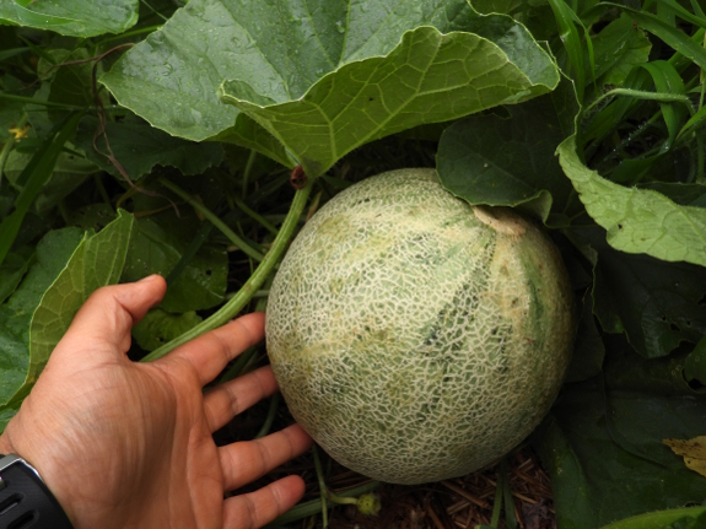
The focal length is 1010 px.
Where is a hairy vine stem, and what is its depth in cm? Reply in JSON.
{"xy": [248, 284], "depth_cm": 55.5}
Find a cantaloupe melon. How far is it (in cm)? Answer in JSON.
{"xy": [418, 329], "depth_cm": 48.0}
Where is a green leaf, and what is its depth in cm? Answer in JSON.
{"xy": [393, 93], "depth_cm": 47.8}
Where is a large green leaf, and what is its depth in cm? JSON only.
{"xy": [511, 155], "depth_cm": 51.2}
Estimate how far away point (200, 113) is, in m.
0.522
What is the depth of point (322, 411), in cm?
51.6
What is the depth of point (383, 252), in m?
0.492
